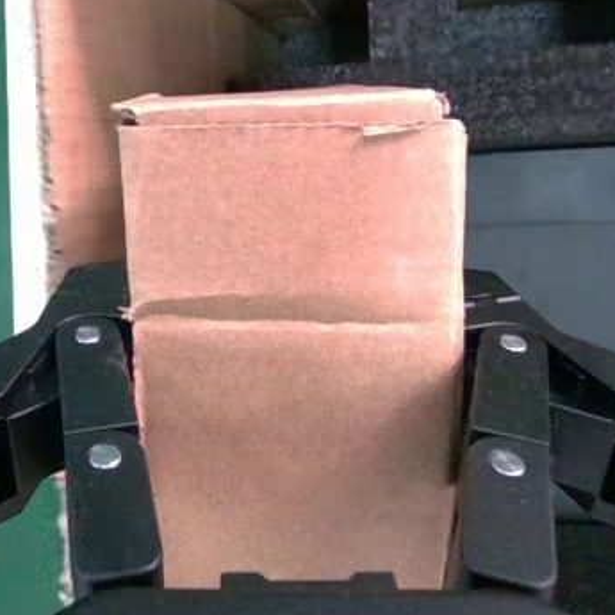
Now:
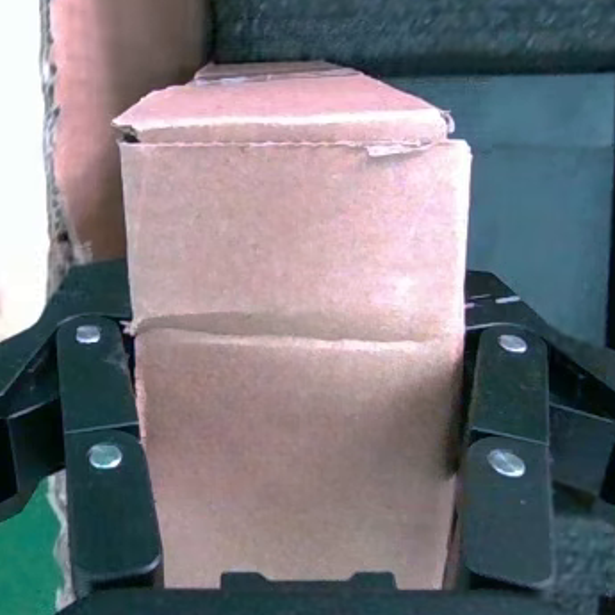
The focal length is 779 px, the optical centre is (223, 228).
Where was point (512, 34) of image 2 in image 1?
[546, 119]
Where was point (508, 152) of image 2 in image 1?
[555, 227]
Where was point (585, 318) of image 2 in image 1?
out of view
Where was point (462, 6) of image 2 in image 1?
[492, 91]
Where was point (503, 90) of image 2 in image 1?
[544, 162]
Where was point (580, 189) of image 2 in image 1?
out of view
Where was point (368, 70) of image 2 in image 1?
hidden
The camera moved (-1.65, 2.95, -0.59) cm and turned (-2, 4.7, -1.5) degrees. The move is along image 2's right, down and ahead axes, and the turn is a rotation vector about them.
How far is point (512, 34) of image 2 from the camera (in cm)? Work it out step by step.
Same point in image 1: (546, 119)
Lens distortion: small
Without the rotation = (546, 119) rotated by (2, -4.7, 1.5) degrees = (478, 102)
Disparity in y = 102 - 34 = 68 px
Pixels from centre = 102 - 228 = -126 px
Depth = (focal length × move down - pixels from centre × move ahead) / disparity = (779 × 2.95 - (-126) × (-0.59)) / 68 = (2298.05 - 74.34) / 68 = 2223.71 / 68 = 32.7 cm
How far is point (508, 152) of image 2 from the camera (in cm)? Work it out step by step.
Same point in image 1: (555, 227)
Lens distortion: small
Without the rotation = (555, 227) rotated by (2, -4.7, 1.5) degrees = (482, 208)
Disparity in y = 208 - 152 = 56 px
Pixels from centre = 208 - 228 = -20 px
Depth = (focal length × move down - pixels from centre × move ahead) / disparity = (779 × 2.95 - (-20) × (-0.59)) / 56 = (2298.05 - 11.8) / 56 = 2286.25 / 56 = 40.8 cm
